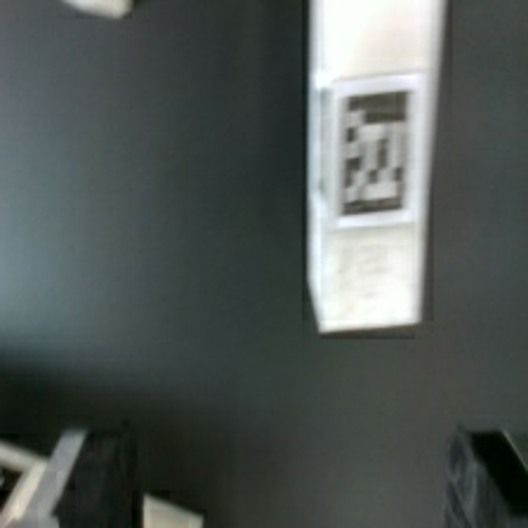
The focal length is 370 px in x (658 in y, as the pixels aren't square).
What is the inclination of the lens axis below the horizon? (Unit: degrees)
72 degrees
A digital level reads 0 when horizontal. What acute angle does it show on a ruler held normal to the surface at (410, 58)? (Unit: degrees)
89 degrees
